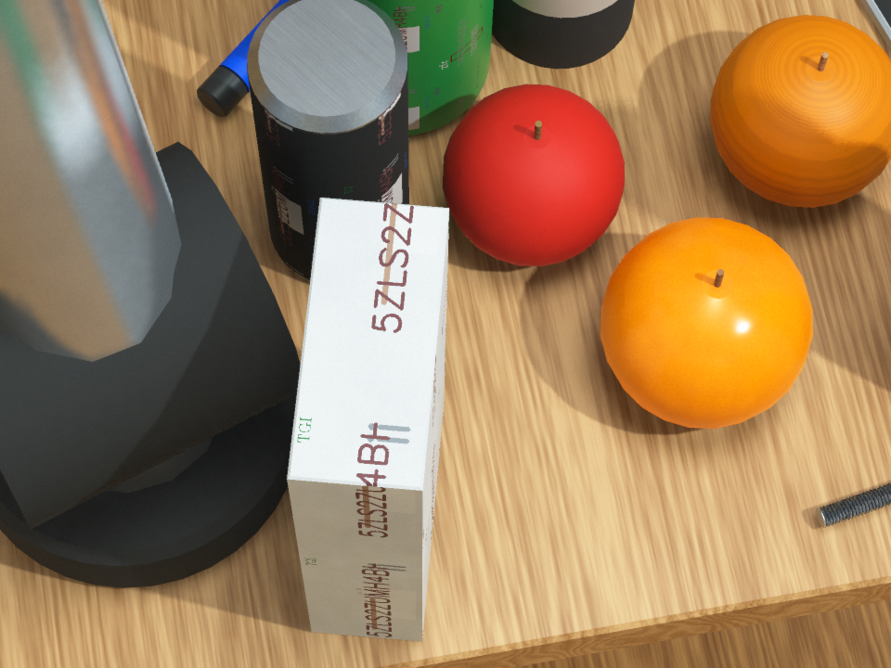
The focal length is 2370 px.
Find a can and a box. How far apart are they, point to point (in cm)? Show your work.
Can: pixel (327, 114), depth ≈ 76.9 cm
Box: pixel (370, 416), depth ≈ 69.1 cm
Difference across the image ≈ 9.7 cm
Depth difference = 76.9 - 69.1 = 7.8 cm
Total distance = √(difference across the image² + depth difference²) = √(9.7² + 7.8²) = 12.4 cm
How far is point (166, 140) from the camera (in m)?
0.914
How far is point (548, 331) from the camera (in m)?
0.886
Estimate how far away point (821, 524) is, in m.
0.853
